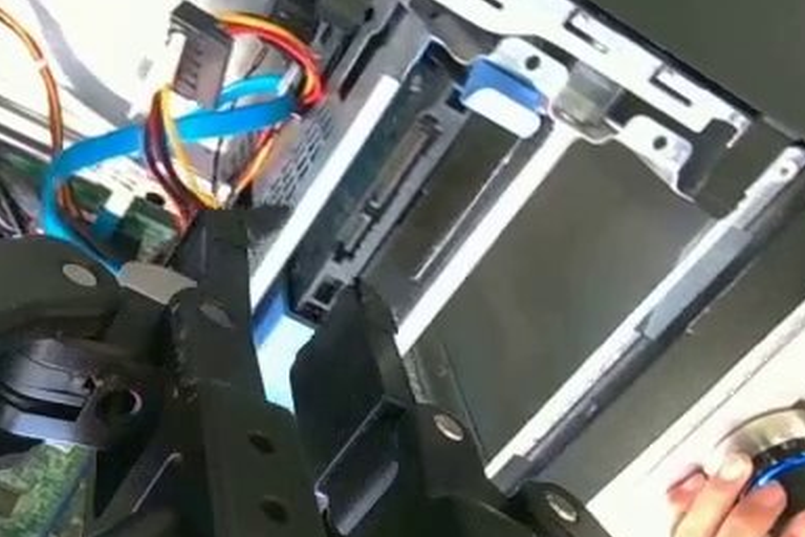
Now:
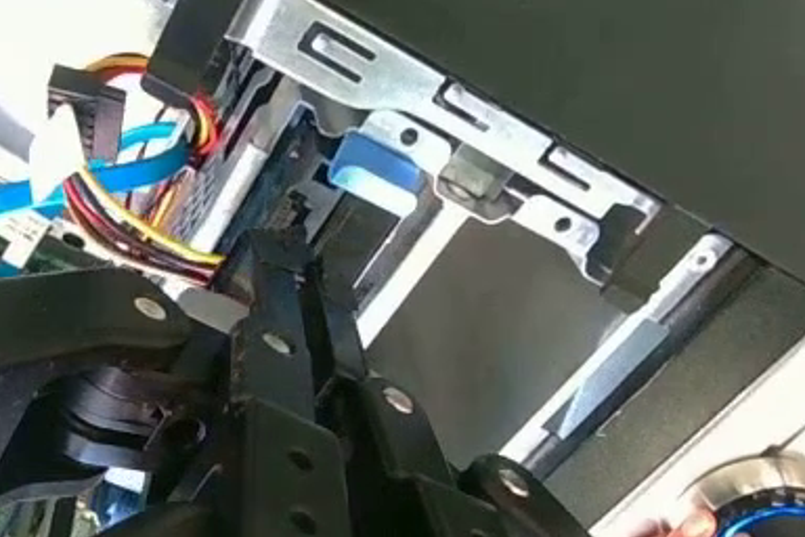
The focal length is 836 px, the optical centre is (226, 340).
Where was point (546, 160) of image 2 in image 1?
[655, 79]
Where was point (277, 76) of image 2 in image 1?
[398, 19]
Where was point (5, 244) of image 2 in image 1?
[107, 194]
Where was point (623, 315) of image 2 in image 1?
[712, 221]
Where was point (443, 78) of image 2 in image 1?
[573, 6]
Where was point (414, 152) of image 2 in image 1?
[535, 76]
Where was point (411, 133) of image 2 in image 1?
[535, 59]
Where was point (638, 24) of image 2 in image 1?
out of view
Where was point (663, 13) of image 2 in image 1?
out of view
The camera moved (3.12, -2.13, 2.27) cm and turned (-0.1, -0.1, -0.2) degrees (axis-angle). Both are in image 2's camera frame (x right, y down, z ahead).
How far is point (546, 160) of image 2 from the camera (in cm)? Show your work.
In image 1: (655, 79)
Lens distortion: small
Corrected for the turn = (655, 79) rotated by (0.1, 0.1, 0.2) degrees = (658, 79)
Shift in x = 658 - 546 = 112 px
Pixels from centre = 658 - 226 = 432 px
Depth = (focal length * move right - pixels from centre * move ahead) / shift = (836 * 3.12 - 432 * 2.27) / 112 = (2608.32 - 980.64) / 112 = 1627.68 / 112 = 14.5 cm
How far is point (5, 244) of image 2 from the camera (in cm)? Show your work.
In image 1: (107, 194)
Lens distortion: small
Corrected for the turn = (107, 194) rotated by (0.1, 0.1, 0.2) degrees = (109, 192)
Shift in x = 109 - 5 = 104 px
Pixels from centre = 109 - 226 = -117 px
Depth = (focal length * move right - pixels from centre * move ahead) / shift = (836 * 3.12 - (-117) * 2.27) / 104 = (2608.32 - (-265.59)) / 104 = 2873.91 / 104 = 27.6 cm
